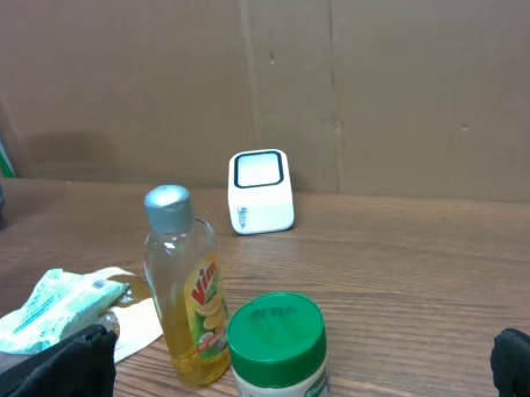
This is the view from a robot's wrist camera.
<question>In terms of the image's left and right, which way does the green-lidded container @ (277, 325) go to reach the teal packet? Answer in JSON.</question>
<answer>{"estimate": "left"}</answer>
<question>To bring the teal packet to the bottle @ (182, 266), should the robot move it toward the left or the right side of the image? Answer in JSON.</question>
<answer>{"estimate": "right"}</answer>
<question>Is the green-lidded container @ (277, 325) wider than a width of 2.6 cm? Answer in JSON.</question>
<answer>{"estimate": true}</answer>
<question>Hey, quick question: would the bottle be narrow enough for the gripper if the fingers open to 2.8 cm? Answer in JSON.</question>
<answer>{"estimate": false}</answer>
